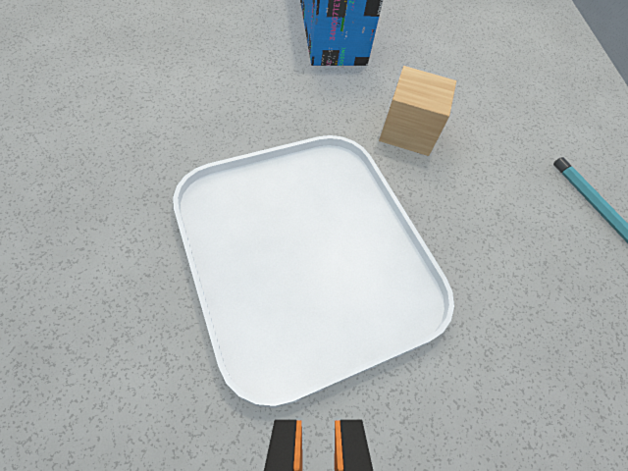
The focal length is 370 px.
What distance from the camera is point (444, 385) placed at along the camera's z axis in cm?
21.9

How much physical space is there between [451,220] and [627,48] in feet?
6.216

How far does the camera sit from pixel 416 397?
214 millimetres

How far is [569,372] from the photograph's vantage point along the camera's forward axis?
0.229 m

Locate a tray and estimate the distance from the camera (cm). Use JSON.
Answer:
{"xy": [306, 268], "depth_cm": 24.5}

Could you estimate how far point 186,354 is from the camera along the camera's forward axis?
0.705 feet

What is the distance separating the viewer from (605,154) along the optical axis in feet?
1.080

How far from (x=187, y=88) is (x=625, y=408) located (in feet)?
1.270

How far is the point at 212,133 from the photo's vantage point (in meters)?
0.301

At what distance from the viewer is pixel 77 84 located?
1.033ft

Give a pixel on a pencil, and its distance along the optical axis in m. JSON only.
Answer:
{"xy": [593, 197], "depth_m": 0.293}

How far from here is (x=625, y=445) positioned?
211 millimetres

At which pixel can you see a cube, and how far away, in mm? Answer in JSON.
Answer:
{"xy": [418, 111], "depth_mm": 277}

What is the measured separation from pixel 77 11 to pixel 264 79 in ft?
0.668

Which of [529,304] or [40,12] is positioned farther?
[40,12]

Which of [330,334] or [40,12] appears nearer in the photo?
[330,334]

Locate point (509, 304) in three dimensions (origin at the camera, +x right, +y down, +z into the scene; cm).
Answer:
(13.0, 4.6, 24.9)

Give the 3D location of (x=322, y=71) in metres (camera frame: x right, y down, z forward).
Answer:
(0.008, -0.155, 0.352)

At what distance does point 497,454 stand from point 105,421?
8.25 inches

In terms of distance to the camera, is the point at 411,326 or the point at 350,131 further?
the point at 350,131
